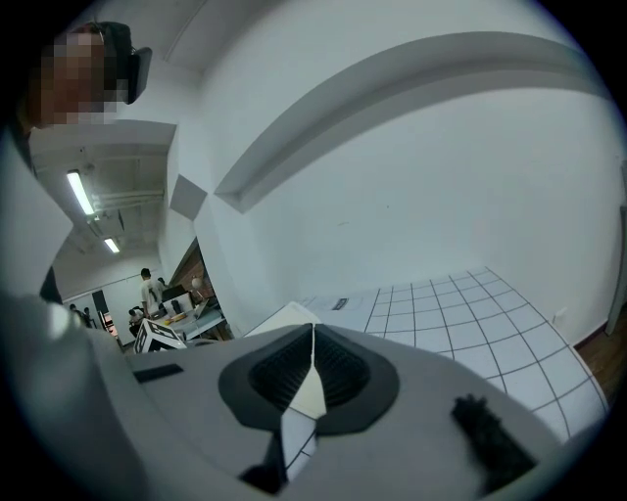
The camera is separated from the spot at x=347, y=243 by 568 mm.
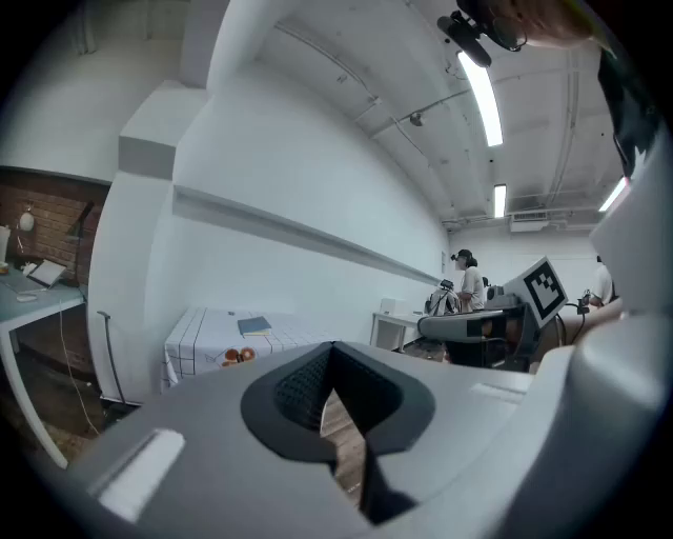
The camera is separated from the spot at x=339, y=184 by 1445 mm.
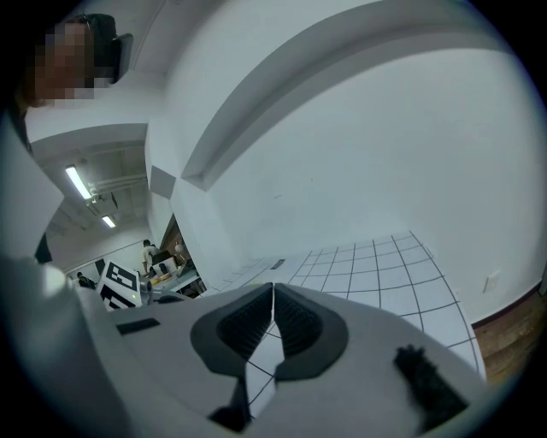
The camera is separated from the spot at x=373, y=242 by 383 mm.
